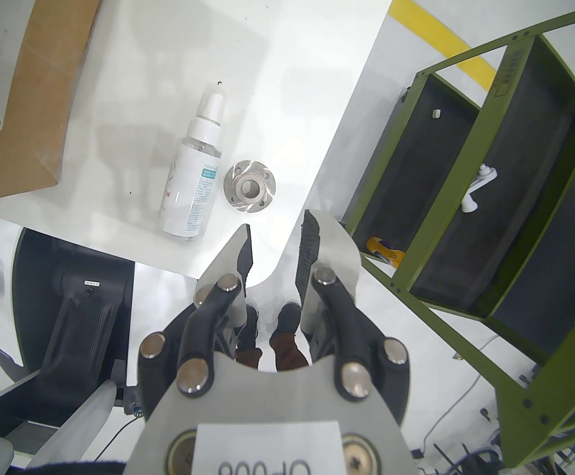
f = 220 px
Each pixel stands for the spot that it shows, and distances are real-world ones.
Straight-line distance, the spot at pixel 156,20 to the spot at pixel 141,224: 199 mm.
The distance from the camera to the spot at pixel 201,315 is 73 mm.
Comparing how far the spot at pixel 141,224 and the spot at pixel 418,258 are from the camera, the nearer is the spot at pixel 141,224.
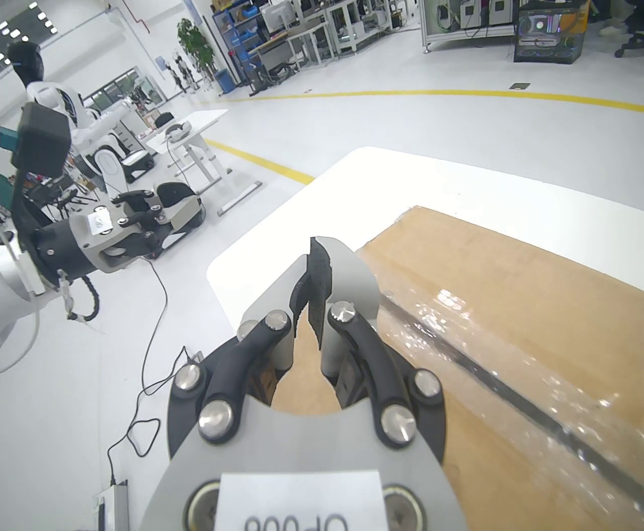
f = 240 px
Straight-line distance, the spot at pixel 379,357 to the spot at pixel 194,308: 1588 mm.
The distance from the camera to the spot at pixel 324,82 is 3463 mm.
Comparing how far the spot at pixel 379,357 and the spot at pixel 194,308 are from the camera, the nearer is the spot at pixel 379,357.
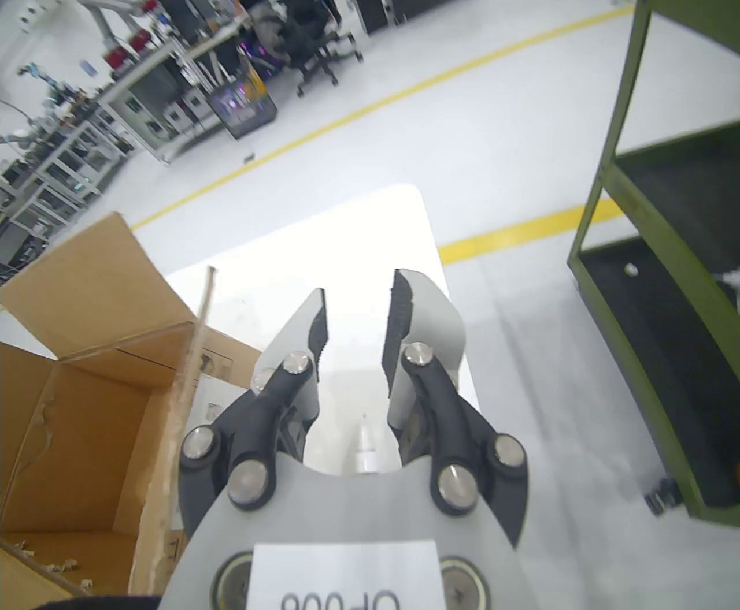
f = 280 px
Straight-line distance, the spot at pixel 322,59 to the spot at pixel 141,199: 2400 mm.
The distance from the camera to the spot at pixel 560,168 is 1100 mm.
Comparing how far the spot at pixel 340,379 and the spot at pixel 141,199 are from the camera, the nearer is the spot at pixel 340,379.
